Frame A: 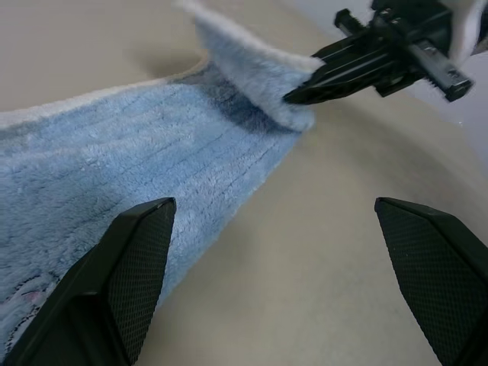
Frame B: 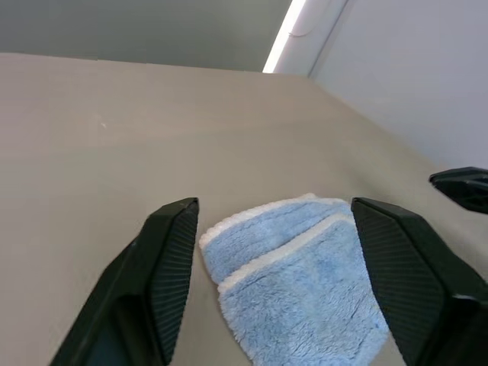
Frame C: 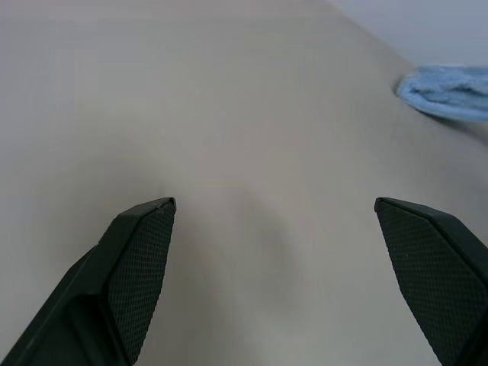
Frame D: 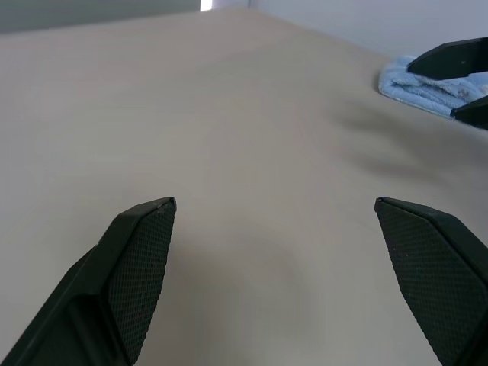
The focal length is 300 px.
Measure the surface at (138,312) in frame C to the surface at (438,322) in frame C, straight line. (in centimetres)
~7.0 centimeters.
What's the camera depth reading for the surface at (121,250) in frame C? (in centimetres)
~6.5 centimeters.
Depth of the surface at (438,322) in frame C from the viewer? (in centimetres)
~7.0 centimeters.
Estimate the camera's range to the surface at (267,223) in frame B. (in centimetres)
~25.9 centimeters.
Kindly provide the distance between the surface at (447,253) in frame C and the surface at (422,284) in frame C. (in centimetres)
~1.4 centimeters.
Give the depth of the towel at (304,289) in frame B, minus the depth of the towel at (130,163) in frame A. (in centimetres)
6.2 centimeters.
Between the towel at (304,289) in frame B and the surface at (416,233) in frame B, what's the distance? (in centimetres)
~16.5 centimeters.
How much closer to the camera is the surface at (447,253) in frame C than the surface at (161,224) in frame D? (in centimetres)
2.3 centimeters.
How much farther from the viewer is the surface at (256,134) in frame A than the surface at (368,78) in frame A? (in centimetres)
~4.0 centimeters.
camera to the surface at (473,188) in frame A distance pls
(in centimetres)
~43.5 centimeters.
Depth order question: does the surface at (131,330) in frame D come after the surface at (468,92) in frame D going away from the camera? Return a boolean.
False
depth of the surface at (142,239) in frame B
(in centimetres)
~7.1 centimeters.
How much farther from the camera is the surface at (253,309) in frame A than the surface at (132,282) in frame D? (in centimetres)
10.1 centimeters.
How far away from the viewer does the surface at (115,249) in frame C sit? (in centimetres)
~6.5 centimeters.
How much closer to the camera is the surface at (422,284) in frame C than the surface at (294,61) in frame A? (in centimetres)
11.8 centimeters.
